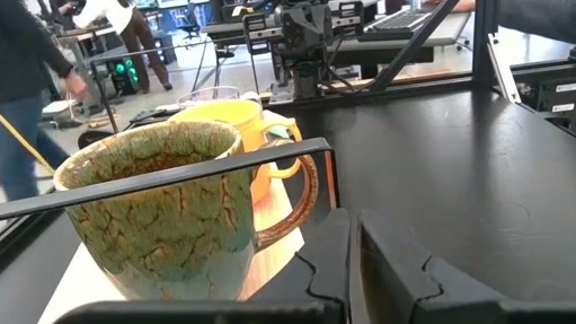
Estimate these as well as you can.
- quick check: point (507, 245) or point (237, 133) closer to cam? Format: JSON
- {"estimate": "point (237, 133)"}
- What's the depth to point (116, 280), in metres? Format: JSON
- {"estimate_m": 0.203}
- Which is closer to where the photo was taken from, point (147, 266) or point (338, 85)? Format: JSON
- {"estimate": "point (147, 266)"}
